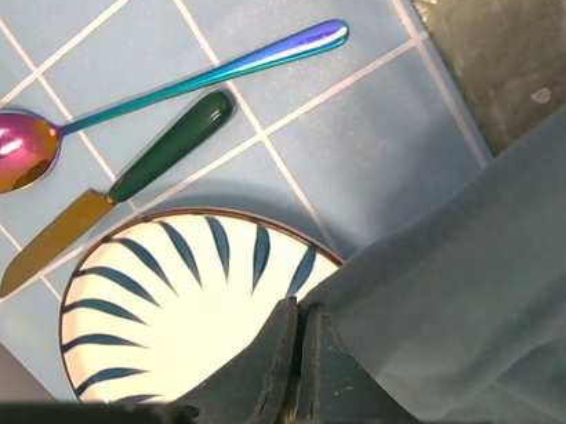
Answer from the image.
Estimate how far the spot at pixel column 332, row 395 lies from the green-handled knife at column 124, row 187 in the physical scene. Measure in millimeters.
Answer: About 219 mm.
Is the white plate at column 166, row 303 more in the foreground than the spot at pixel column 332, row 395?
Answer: No.
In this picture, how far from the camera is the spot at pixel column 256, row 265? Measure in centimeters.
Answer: About 27.5 cm.
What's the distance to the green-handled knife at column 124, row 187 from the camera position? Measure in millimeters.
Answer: About 279 mm.
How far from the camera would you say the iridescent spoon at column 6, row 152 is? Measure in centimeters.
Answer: About 27.5 cm.
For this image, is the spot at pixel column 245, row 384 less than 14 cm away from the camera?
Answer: Yes.
